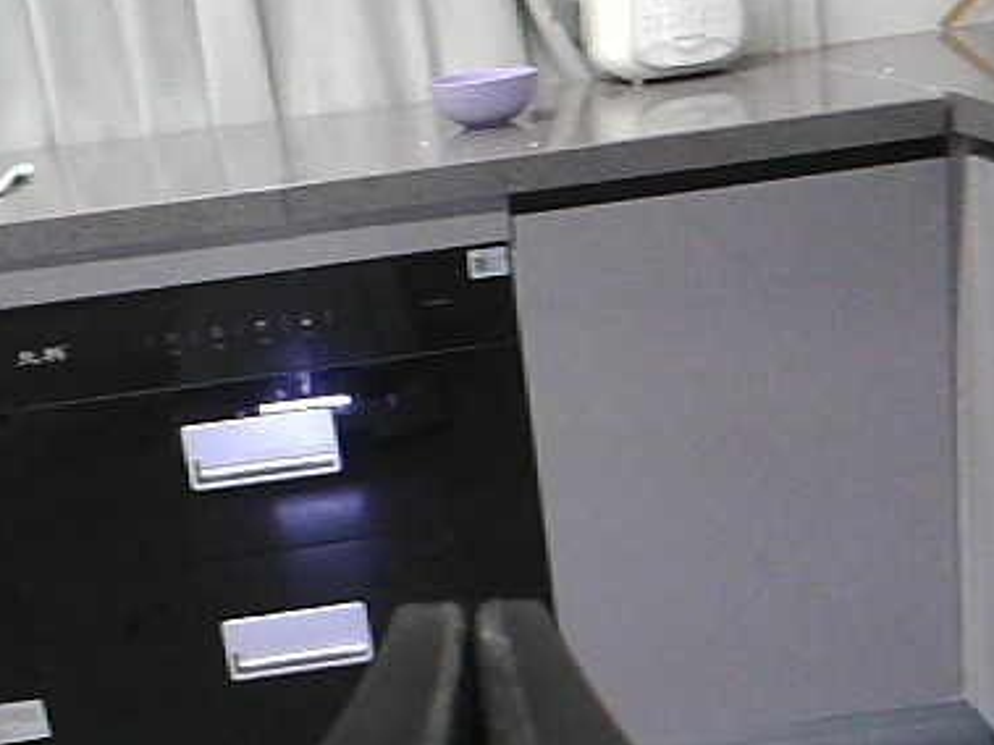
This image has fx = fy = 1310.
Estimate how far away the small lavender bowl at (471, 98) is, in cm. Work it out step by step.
Real size ~ 11.4 cm
Endpoints: (437, 102), (534, 93)
Size in pixels = sqrt((534 - 437)**2 + (102 - 93)**2) = 97 px
Distance from the camera = focal length * real size / size in pixels = 1310 * 11.4 / 97 = 154.0 cm
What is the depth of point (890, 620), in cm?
154.1
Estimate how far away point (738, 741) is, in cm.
158.9
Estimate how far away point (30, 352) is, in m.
1.38
